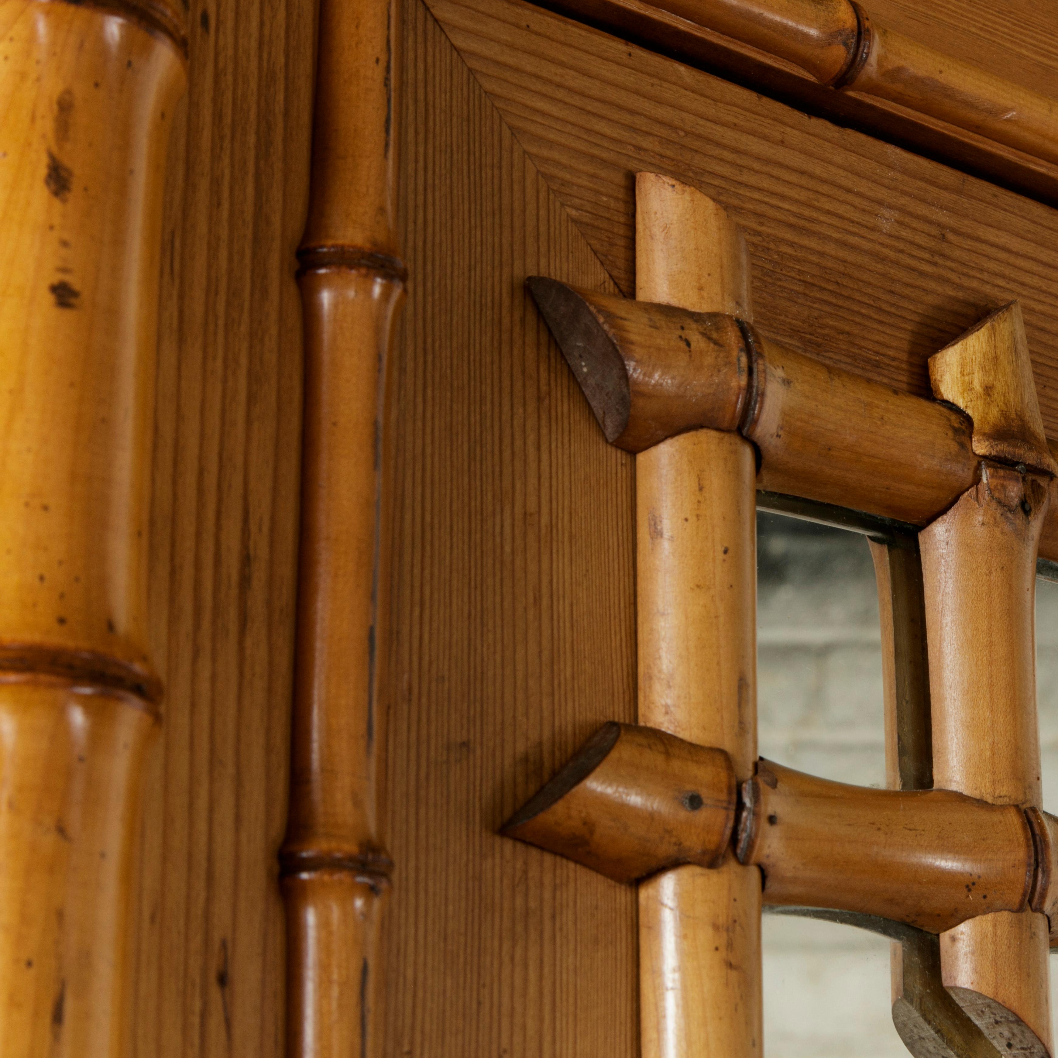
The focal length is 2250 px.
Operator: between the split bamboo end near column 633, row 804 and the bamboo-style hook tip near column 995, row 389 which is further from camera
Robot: The bamboo-style hook tip is more distant.
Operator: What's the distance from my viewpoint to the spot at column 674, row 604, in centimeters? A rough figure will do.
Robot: It's about 46 centimeters away.
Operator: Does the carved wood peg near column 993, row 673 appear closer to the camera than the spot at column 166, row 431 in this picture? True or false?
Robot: False
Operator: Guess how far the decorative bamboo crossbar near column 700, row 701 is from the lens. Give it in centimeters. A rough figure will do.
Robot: 45 centimeters.
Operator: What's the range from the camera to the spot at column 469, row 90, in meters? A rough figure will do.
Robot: It's about 0.47 meters away.
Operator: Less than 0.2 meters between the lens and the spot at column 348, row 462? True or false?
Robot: False
